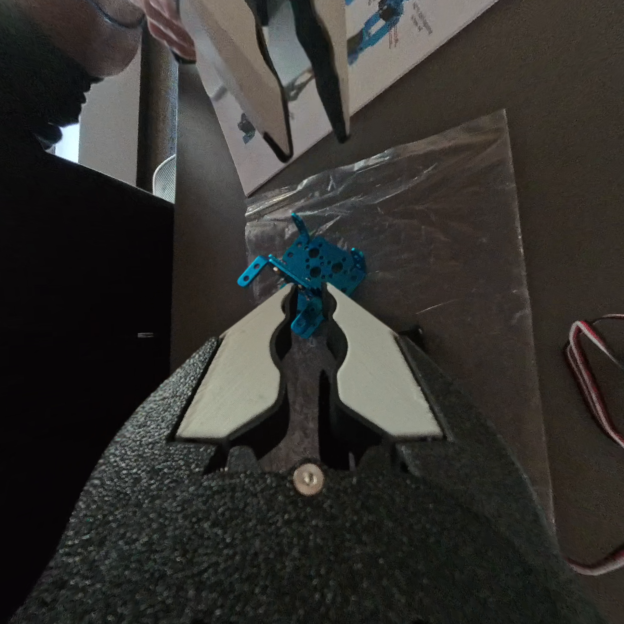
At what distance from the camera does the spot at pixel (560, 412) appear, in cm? 12.5 cm
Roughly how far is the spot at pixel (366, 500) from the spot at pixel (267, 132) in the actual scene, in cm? 14.2 cm
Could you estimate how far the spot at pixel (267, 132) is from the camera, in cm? 12.1 cm
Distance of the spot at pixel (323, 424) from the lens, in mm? 177 mm
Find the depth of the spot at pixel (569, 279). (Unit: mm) 126 mm
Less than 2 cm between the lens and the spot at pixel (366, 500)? nope
